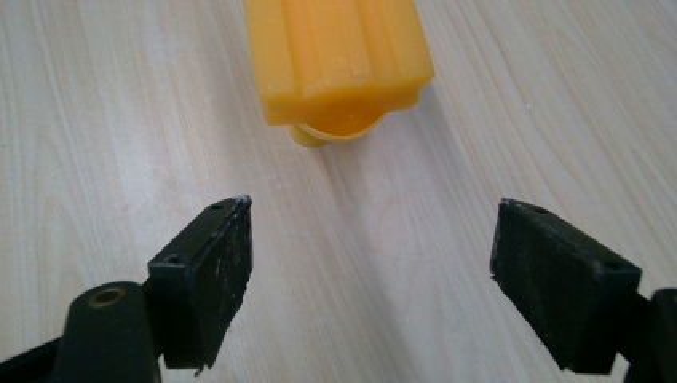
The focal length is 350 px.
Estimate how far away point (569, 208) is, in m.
0.222
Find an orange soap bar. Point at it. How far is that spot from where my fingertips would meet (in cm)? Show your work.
Where the fingertips would meet: at (365, 211), depth ≈ 11.2 cm
Orange soap bar: at (344, 69), depth ≈ 13.5 cm
Forward = object depth − fingertip depth = 13.5 − 11.2 = 2.3 cm
Right of the fingertips ≈ -0.6 cm
Down from the fingertips ≈ -5.4 cm
Distance = √(forward² + right² + down²) = √(2.3² + (-0.6)² + (-5.4)²) = 5.9 cm
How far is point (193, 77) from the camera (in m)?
0.223
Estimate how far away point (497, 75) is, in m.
0.241
